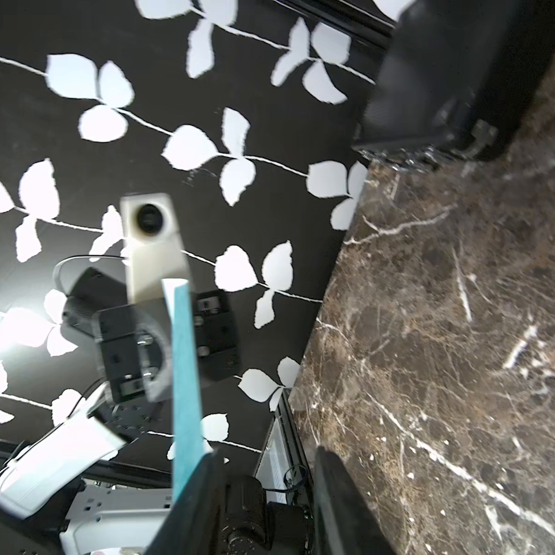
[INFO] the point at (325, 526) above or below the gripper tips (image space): Below.
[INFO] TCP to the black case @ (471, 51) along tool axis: 29.8 centimeters.
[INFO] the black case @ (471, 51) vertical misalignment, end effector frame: Up 14.3 centimeters.
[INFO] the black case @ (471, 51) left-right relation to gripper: Right.
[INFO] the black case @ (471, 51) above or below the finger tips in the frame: Above.
